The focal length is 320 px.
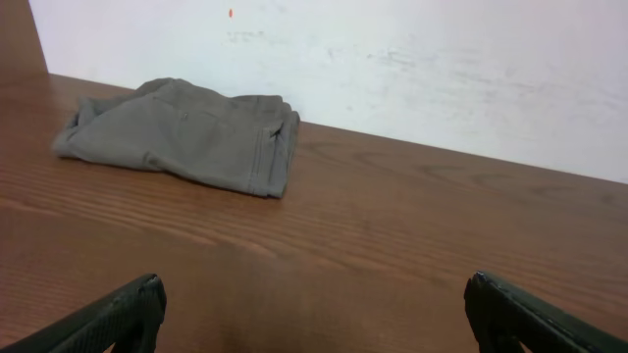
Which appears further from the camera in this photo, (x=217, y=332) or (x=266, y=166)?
(x=266, y=166)

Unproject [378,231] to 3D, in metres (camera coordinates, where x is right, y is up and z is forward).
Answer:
(0.073, -0.065, 0.378)

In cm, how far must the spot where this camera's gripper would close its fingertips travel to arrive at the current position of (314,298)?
20.7

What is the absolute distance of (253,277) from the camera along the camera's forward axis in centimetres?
29.7

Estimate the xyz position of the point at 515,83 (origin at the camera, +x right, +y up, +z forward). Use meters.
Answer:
(0.341, 0.160, 0.541)

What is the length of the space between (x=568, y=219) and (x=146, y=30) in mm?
744

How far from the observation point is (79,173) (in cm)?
37.8

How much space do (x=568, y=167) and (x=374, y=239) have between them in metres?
0.498

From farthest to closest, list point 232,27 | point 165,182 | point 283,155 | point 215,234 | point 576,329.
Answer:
point 232,27 → point 283,155 → point 165,182 → point 215,234 → point 576,329

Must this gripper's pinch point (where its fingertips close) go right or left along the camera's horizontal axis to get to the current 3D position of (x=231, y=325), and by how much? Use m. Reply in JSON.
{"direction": "left", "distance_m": 0.068}

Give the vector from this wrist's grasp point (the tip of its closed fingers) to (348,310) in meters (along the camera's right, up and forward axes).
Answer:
(0.030, -0.085, 0.188)

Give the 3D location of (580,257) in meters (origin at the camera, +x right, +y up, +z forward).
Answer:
(0.336, -0.102, 0.401)

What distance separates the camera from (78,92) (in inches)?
21.92

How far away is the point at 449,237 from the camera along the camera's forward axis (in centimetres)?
39.1

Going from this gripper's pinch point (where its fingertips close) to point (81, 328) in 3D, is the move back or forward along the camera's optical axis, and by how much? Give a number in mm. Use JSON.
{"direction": "back", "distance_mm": 33}

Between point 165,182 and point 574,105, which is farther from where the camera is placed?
point 574,105

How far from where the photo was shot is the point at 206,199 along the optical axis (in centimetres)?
37.7

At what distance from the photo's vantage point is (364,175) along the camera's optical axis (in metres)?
0.481

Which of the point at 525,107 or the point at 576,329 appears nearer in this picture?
the point at 576,329

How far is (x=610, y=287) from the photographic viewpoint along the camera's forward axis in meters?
0.363

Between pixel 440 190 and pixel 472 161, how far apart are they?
0.513 feet

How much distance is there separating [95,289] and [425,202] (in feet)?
1.272

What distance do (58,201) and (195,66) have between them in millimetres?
329

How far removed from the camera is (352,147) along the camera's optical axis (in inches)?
21.81

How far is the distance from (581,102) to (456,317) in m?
0.491

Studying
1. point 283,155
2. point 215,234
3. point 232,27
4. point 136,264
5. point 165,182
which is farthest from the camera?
point 232,27

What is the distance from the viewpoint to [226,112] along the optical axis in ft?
1.645
